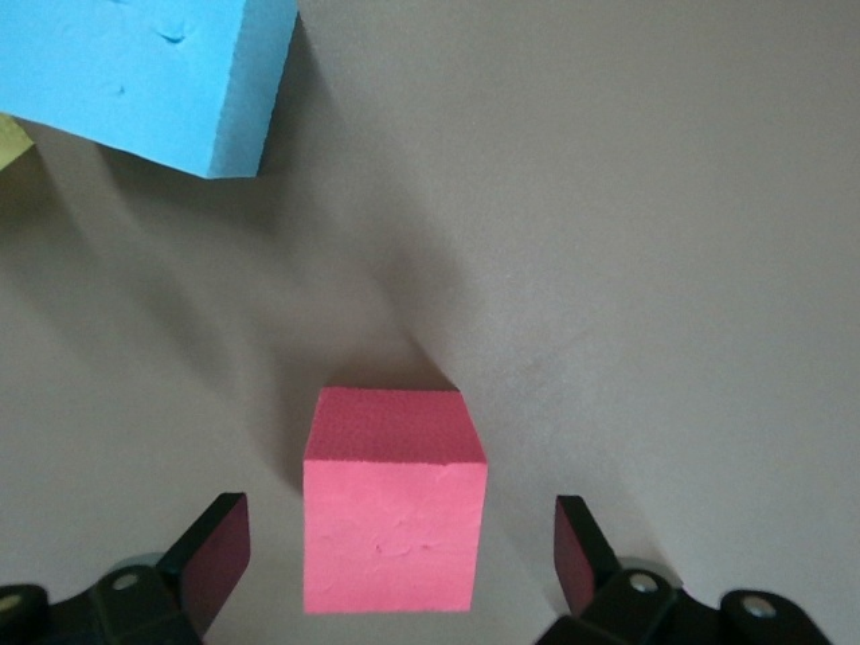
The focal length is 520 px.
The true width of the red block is 5.3 centimeters.
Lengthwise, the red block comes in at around 8.0 centimeters.
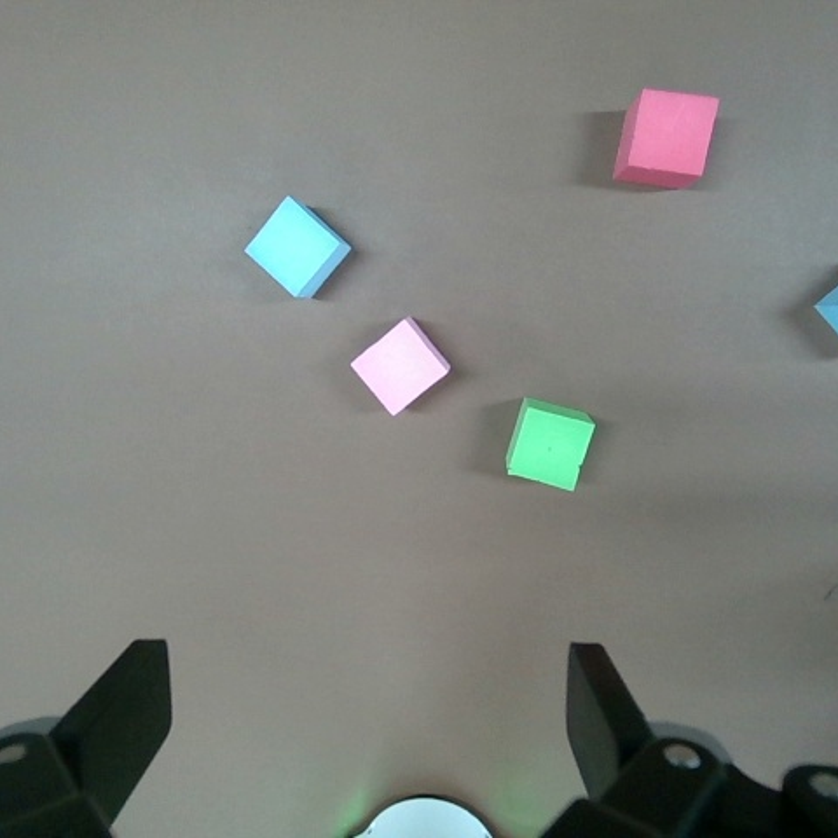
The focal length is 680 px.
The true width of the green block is 6.6 centimeters.
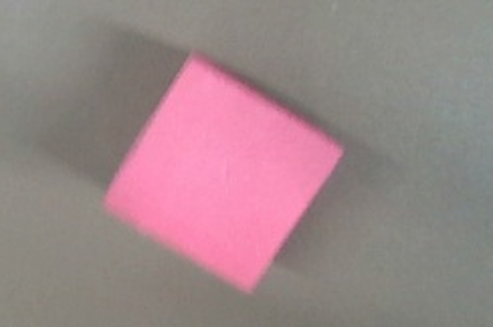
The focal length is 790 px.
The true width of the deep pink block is 6.0 centimeters.
